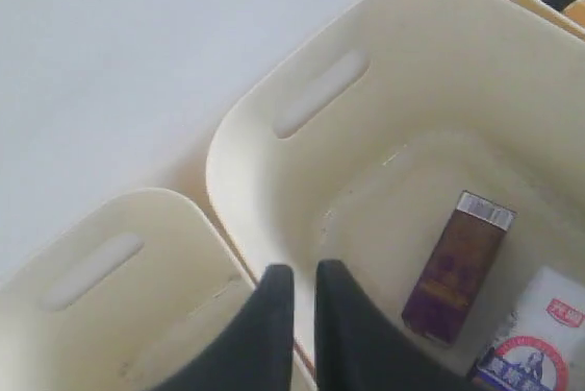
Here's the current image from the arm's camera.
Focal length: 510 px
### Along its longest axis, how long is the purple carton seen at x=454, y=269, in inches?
3.5 inches.

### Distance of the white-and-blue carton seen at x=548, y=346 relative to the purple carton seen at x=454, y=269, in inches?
2.6 inches.

